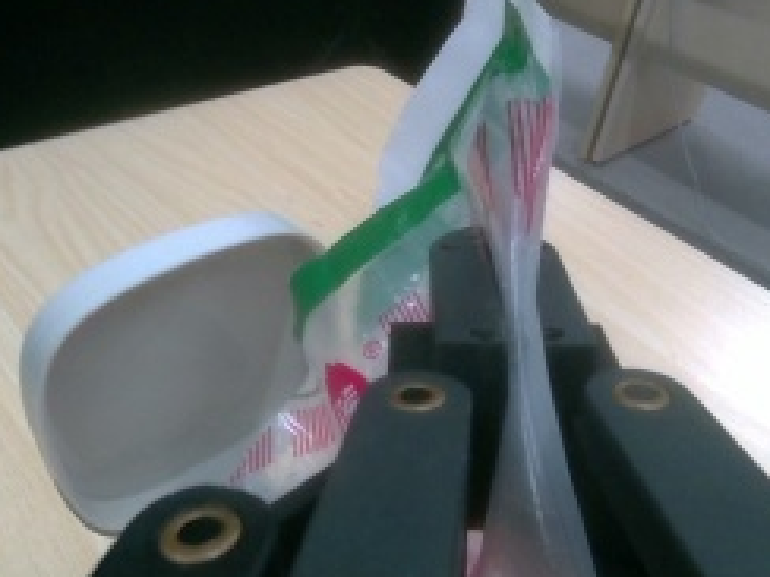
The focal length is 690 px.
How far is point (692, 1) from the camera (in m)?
1.526
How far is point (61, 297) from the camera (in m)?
0.132
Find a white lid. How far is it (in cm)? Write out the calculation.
Location: (165, 367)
Endpoints: (34, 431), (291, 310)
Span in pixels = √((291 − 34)² + (431 − 310)²) = 284 px
Actual span ≈ 6.3 cm
Distance = focal length × actual span ÷ span in pixels = 690 × 6.3 ÷ 284 = 15.3 cm
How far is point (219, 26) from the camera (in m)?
0.929
